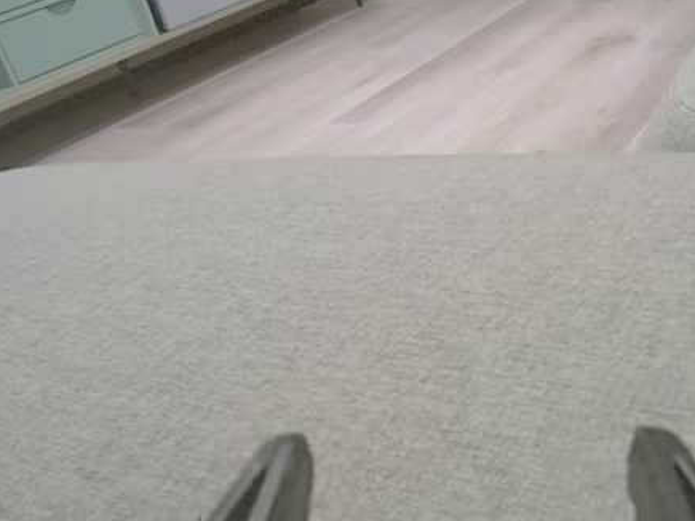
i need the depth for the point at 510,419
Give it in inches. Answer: 6 inches
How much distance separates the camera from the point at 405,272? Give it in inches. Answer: 9 inches
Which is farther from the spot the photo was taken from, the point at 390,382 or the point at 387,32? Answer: The point at 387,32
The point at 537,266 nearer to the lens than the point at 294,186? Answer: Yep
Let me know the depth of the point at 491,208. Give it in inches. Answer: 10 inches
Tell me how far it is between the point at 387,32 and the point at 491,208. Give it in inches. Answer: 94 inches
